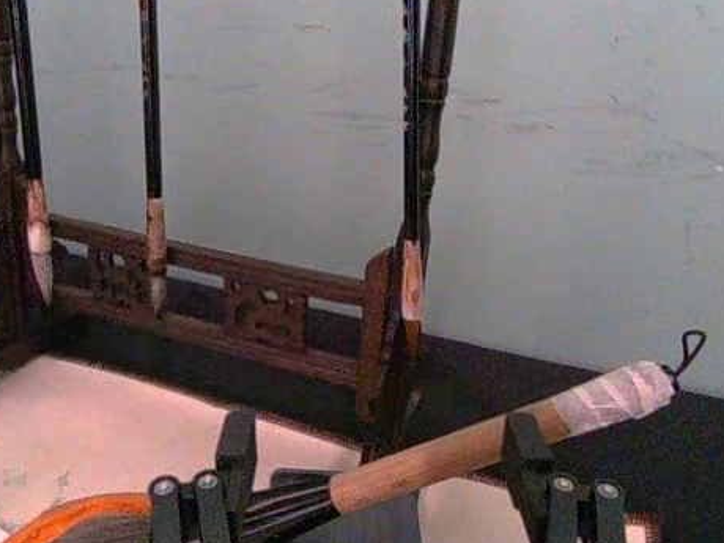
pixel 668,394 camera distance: 18.9 centimeters
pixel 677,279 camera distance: 41.4 centimeters
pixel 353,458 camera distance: 35.0 centimeters
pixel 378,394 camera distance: 30.4 centimeters
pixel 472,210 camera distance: 44.4 centimeters
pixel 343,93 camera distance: 44.5 centimeters
